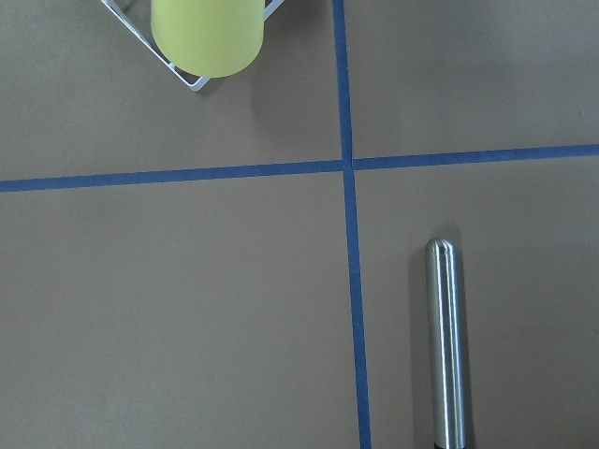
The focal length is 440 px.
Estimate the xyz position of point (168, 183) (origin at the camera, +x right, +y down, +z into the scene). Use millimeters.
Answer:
(-115, -38, 378)

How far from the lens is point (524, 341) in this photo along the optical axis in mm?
378

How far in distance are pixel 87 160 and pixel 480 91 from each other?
0.347 m

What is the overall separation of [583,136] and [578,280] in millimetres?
126

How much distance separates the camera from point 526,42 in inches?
14.85

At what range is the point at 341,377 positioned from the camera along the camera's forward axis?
379 mm

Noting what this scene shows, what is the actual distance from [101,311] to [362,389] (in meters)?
0.237

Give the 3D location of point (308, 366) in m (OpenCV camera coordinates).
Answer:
(0.007, 0.121, 0.379)

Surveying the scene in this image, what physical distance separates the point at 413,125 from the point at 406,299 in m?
0.151

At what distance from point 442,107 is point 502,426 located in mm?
283

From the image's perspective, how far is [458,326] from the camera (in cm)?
36.5

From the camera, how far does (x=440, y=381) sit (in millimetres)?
364

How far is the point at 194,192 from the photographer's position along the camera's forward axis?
1.241 feet

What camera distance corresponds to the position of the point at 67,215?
37.9 centimetres

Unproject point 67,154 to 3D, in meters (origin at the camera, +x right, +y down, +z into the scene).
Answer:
(-0.202, -0.063, 0.378)

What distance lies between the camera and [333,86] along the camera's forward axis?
378 millimetres

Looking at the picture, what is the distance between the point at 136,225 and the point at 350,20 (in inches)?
10.16

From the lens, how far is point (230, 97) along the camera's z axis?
37.8cm
